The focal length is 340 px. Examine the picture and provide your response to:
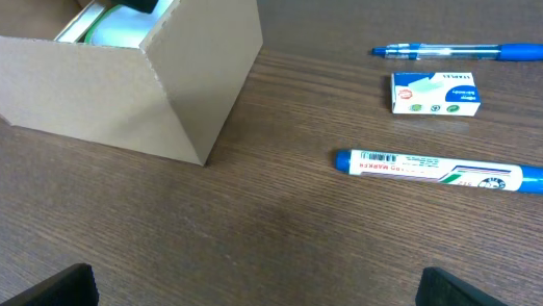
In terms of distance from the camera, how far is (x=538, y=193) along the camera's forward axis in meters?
0.199

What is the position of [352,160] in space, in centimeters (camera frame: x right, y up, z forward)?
(4.9, -0.5, 20.9)

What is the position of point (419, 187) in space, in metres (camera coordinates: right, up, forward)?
(0.091, -0.021, 0.209)

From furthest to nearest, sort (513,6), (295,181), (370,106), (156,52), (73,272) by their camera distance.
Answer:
1. (513,6)
2. (370,106)
3. (295,181)
4. (156,52)
5. (73,272)

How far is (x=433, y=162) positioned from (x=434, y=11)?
6.64 inches

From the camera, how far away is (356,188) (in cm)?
21.4

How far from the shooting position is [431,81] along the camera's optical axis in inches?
9.24

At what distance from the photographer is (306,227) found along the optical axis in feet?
0.669

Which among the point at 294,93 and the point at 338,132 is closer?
the point at 338,132

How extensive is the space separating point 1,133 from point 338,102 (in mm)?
288

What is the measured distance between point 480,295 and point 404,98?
0.176 meters

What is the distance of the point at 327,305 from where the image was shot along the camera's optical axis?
179mm

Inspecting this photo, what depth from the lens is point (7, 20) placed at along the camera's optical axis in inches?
9.92

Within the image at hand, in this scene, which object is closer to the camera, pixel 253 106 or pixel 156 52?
pixel 156 52

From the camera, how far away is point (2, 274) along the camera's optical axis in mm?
210

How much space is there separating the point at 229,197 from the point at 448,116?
0.160 m

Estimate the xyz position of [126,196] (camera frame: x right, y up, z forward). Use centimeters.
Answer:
(-10.2, -3.0, 23.2)

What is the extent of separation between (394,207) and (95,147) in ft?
0.734

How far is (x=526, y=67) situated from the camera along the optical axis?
252 millimetres

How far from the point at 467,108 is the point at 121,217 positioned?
0.241 m

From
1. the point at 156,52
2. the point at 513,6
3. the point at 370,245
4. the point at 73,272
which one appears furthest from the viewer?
the point at 513,6

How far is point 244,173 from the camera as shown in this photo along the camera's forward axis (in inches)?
9.07

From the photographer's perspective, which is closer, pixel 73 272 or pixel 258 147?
pixel 73 272
